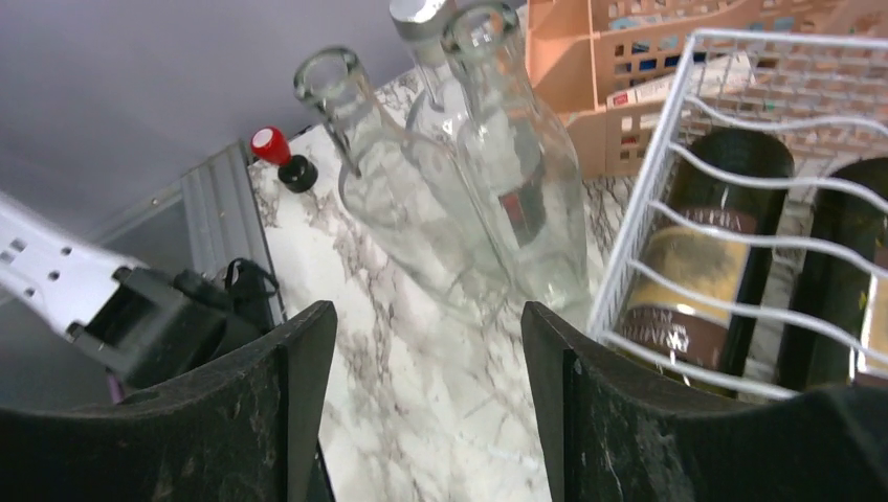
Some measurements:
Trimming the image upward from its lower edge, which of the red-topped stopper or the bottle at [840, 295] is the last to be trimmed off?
The red-topped stopper
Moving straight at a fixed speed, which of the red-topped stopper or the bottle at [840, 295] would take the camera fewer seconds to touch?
The bottle
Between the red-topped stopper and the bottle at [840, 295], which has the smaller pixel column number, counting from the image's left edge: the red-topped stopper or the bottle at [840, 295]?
The red-topped stopper
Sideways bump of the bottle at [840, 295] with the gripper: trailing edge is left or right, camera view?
Left
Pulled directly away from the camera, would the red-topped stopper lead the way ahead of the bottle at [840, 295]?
Yes
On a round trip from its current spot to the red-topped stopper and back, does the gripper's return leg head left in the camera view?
No
